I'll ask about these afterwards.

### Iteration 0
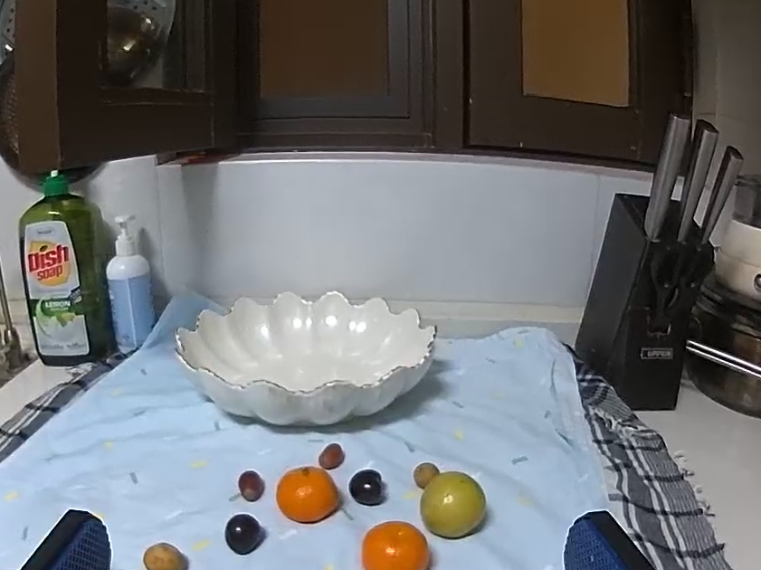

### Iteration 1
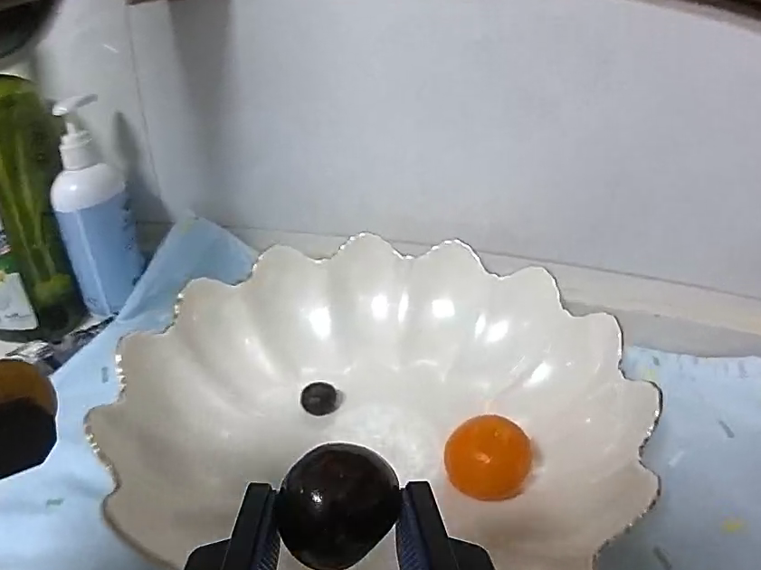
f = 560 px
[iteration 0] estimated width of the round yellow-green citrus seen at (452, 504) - 48 mm
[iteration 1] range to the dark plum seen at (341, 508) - 110 mm
